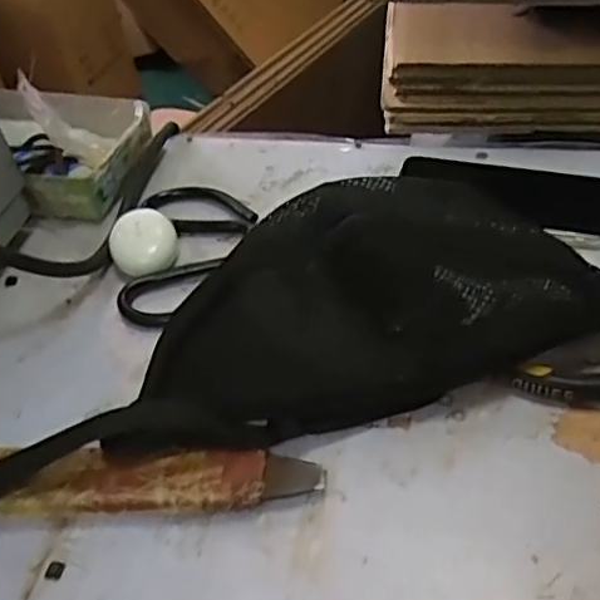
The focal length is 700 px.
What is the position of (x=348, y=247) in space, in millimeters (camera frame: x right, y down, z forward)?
(27, -29, 393)

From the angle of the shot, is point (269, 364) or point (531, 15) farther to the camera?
point (531, 15)

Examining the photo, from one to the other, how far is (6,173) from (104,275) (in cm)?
10.4

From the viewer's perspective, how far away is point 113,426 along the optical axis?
0.373 metres

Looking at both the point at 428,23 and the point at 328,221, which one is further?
the point at 428,23

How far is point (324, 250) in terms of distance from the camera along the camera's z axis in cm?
39.2

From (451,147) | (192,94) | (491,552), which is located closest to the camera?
(491,552)

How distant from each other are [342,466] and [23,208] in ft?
1.071

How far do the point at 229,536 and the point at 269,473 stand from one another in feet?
0.119

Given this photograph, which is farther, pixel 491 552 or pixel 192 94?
pixel 192 94

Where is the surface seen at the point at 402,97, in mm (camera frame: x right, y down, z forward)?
(87, -172, 583)

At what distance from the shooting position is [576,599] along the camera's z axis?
323 mm

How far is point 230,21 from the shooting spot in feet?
7.100

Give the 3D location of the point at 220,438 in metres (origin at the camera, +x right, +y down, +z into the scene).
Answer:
(-0.042, 0.073, 0.379)

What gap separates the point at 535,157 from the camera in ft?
1.827

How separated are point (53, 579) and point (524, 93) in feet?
1.567

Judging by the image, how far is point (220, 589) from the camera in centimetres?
34.7

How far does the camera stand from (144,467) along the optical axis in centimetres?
38.1

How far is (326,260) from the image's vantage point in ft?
1.286

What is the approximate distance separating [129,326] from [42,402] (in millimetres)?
72

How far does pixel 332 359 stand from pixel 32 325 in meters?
0.226

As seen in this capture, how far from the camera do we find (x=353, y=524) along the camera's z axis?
1.199 feet

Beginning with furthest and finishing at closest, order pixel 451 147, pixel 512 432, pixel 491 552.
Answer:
pixel 451 147, pixel 512 432, pixel 491 552
